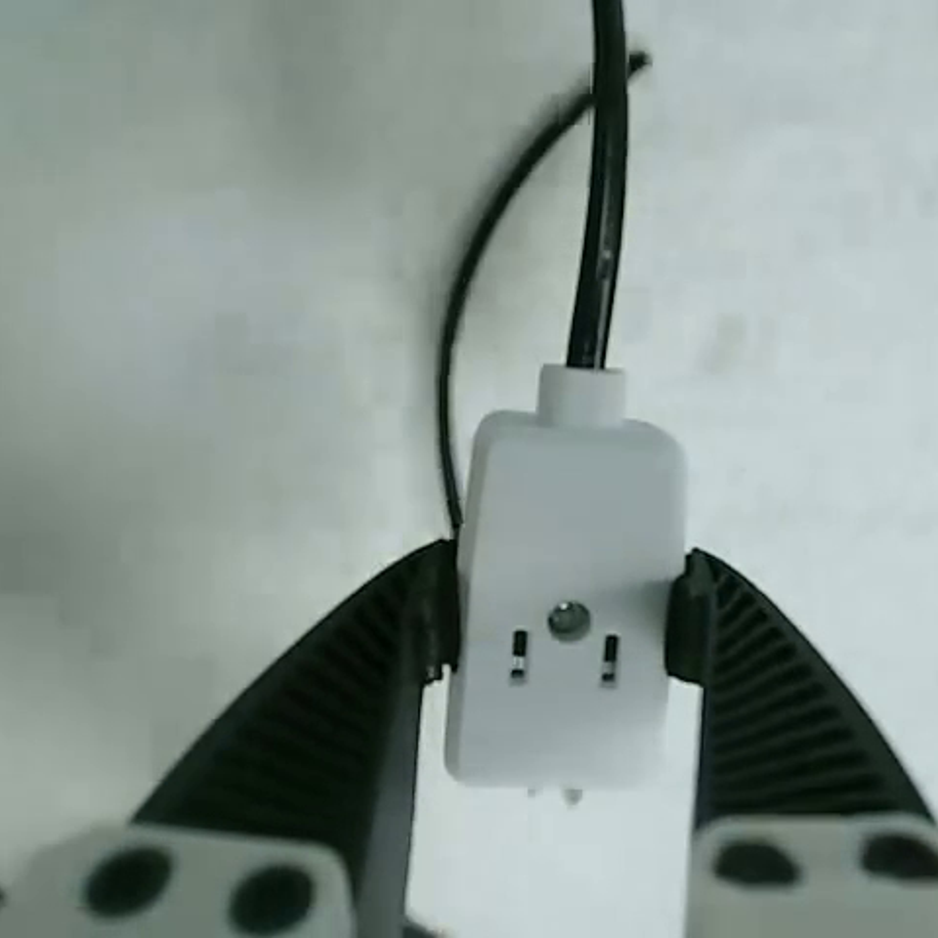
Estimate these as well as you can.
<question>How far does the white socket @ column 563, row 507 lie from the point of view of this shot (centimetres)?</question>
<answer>12.5cm</answer>
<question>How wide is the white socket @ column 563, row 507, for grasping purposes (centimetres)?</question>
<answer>3.0cm</answer>
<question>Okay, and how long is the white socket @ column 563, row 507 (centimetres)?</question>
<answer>6.0cm</answer>
